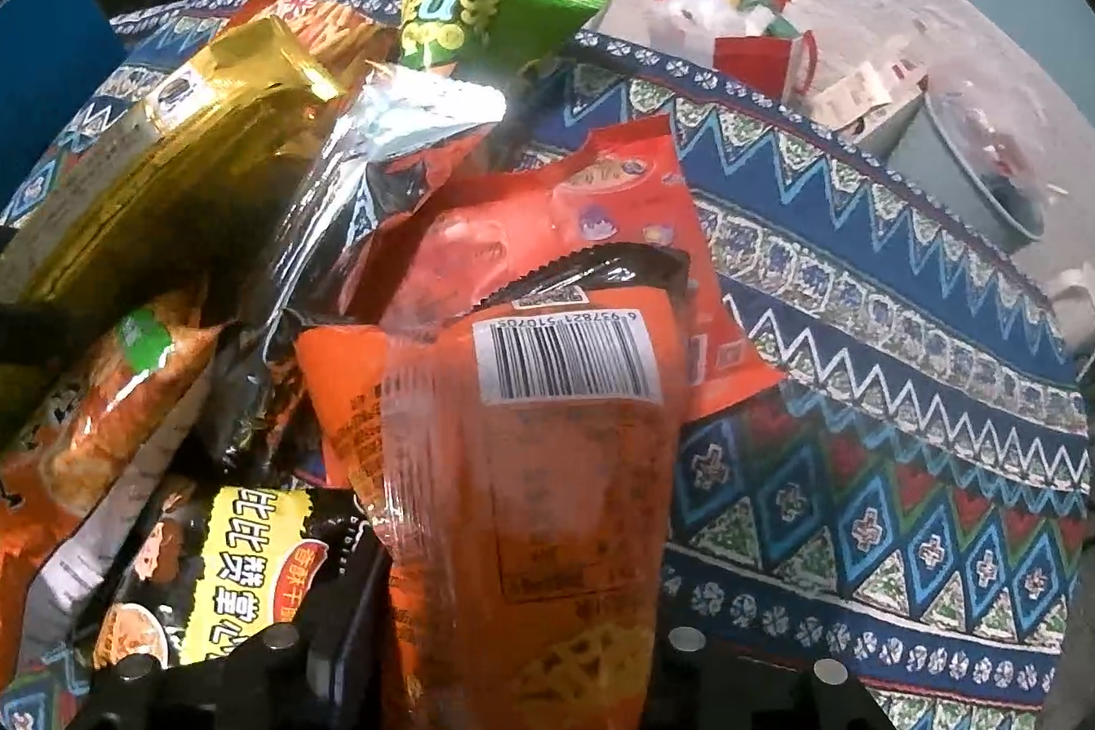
Q1. Left or right: which way does the green packet near (483, 12) travel to reach the gold wrapper near (161, 203) in this shot? Answer in JSON.
A1. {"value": "left"}

Q2. Moving the gold wrapper near (161, 203) horizontally to reach the barcode near (560, 355): right or left? Answer in JSON.
A2. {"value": "right"}

Q3. Image question: is the green packet near (483, 12) up or down from the gold wrapper near (161, 203)? Answer in JSON.
A3. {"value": "up"}

Q4. Measured from the camera, is the barcode near (560, 355) farther or closer than the green packet near (483, 12)? Answer in JSON.
A4. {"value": "closer"}

Q5. Determine whether the barcode near (560, 355) is down or up from the green packet near (483, 12) in the image. Answer in JSON.
A5. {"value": "down"}

